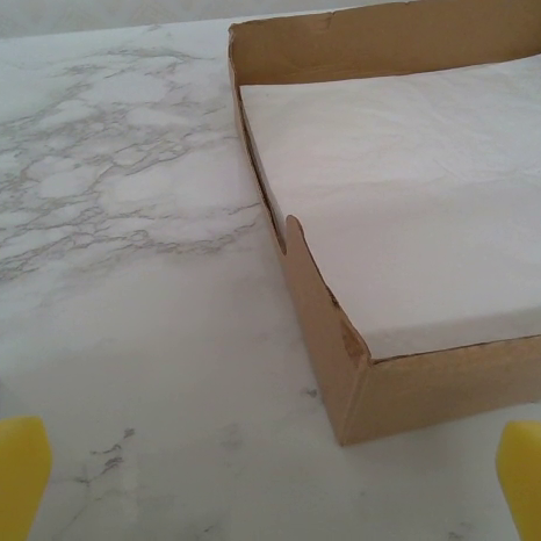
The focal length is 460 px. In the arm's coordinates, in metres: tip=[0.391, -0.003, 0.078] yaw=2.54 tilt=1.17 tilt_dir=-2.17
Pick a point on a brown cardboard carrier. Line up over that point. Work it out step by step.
Brown cardboard carrier: at (375, 398)
Going straight down, the gripper lands at: (277, 522)
Offset right in the picture ≈ 0.028 m
Offset up in the picture ≈ 0.021 m
Picture right, in the arm's axes = (cos(yaw), sin(yaw)) = (cos(2.54), sin(2.54)) = (-0.824, 0.566)
Picture up, in the arm's axes = (-sin(yaw), cos(yaw)) = (-0.566, -0.824)
Move = offset right × picture right + offset up × picture up = 0.028 × (-0.824, 0.566) + 0.021 × (-0.566, -0.824) = (-0.035, -0.001) m
Goal = tip + move = (0.391, -0.003) + (-0.035, -0.001) = (0.356, -0.004) m
Length of the move = √((-0.035)² + (-0.001)²) = 0.035 m
Lined up before moving (within 0.02 m)? 0.035 ≥ 0.02, so no
